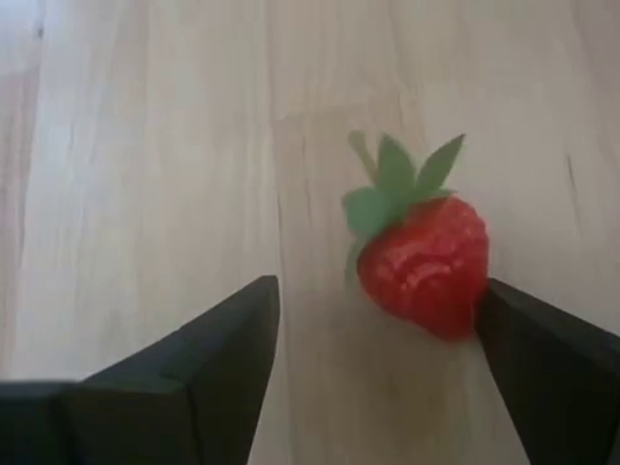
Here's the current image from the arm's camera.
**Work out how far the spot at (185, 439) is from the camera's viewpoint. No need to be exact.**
The spot at (185, 439) lies at roughly 6 cm from the camera.

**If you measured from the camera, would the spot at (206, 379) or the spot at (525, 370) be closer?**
Of the spot at (206, 379) and the spot at (525, 370), nearest the camera position is the spot at (206, 379).

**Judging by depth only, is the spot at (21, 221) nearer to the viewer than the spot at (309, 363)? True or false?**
False

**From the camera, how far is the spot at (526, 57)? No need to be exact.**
Looking through the camera, the spot at (526, 57) is about 11 cm away.

